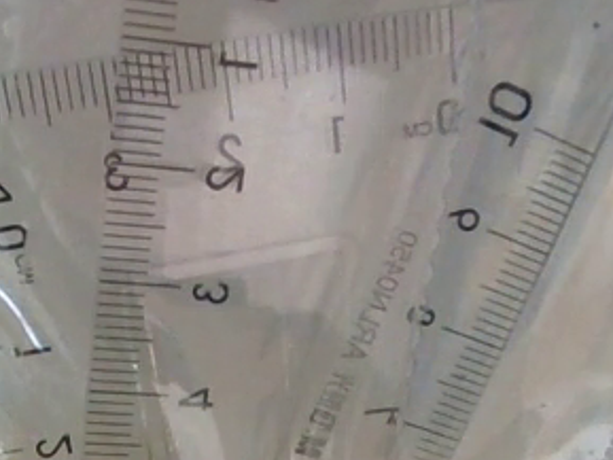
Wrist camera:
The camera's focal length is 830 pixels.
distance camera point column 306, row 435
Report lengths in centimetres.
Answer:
8.3 centimetres.
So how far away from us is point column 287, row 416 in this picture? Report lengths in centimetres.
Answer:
8.3 centimetres.
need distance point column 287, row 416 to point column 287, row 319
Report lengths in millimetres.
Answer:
10 millimetres.
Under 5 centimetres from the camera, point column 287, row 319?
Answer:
No.
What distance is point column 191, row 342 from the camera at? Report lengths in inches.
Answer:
3.3 inches.
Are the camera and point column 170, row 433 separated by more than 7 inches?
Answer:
No.
